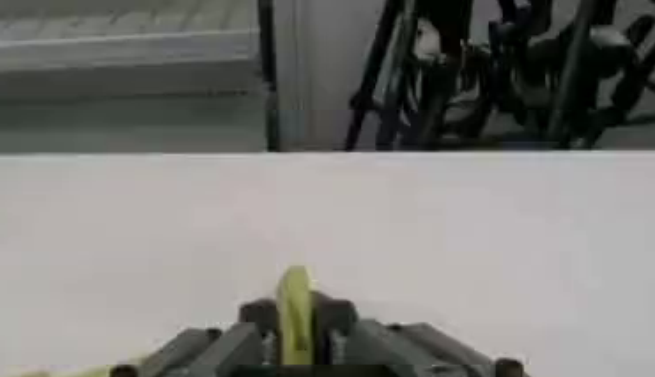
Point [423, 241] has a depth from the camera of 266 mm.
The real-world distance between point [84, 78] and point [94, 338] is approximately 1087 mm.
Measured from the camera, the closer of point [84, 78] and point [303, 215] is point [303, 215].
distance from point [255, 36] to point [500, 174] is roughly 542 mm
